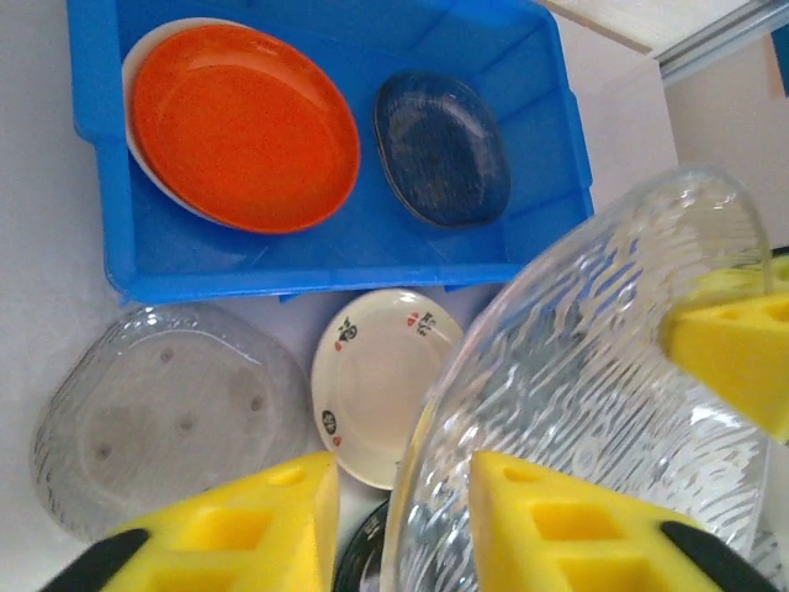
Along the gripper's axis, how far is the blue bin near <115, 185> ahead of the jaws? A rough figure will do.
14 centimeters

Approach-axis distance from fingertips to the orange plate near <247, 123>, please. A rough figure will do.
28 centimeters

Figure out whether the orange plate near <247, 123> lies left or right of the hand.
left

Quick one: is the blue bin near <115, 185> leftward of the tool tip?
yep

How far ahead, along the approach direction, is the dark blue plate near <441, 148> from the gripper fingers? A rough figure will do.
38 centimeters

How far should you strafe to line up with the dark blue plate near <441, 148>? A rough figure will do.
right 4 centimeters

